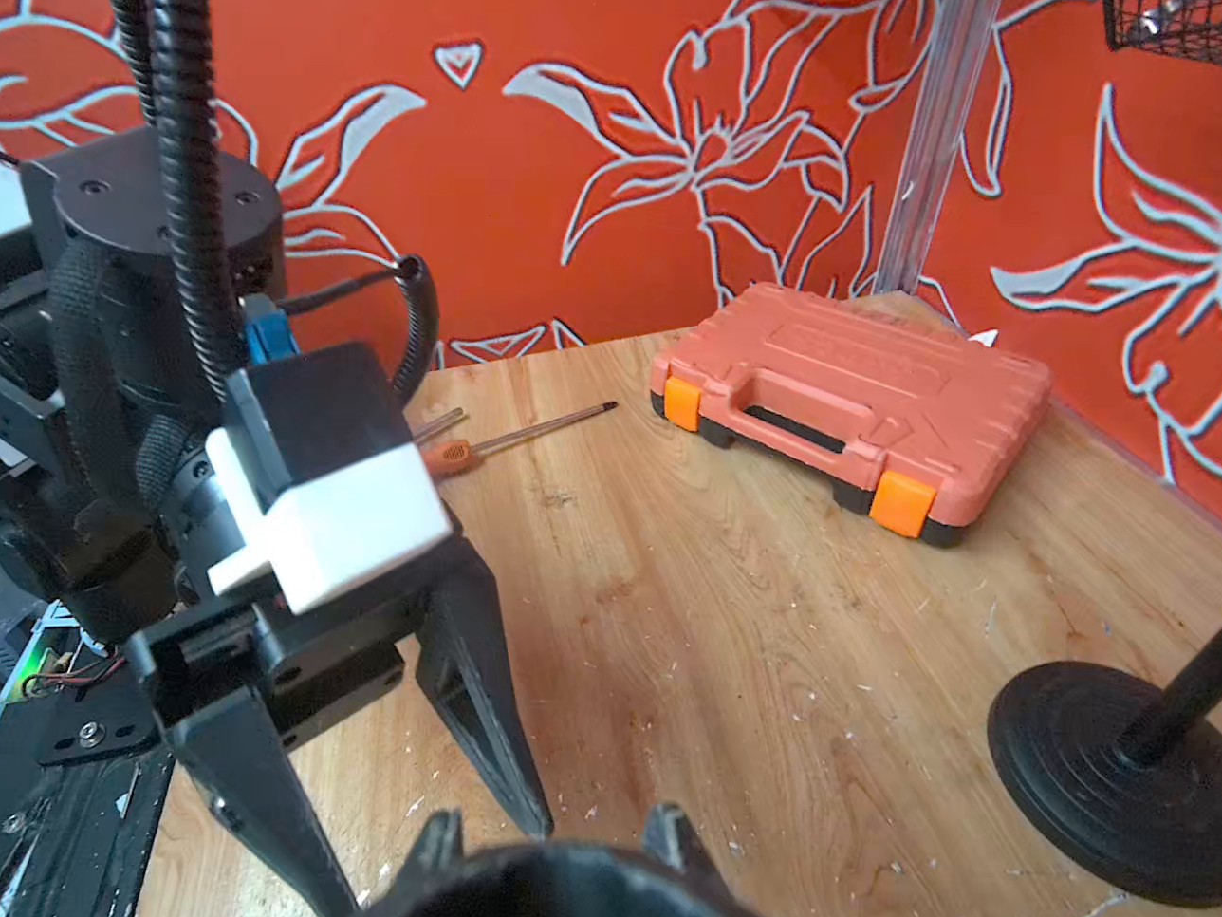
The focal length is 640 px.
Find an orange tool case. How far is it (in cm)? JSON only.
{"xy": [901, 407], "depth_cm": 48.1}
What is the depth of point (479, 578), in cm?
21.0
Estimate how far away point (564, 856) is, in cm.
7.8
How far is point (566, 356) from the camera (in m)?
0.69
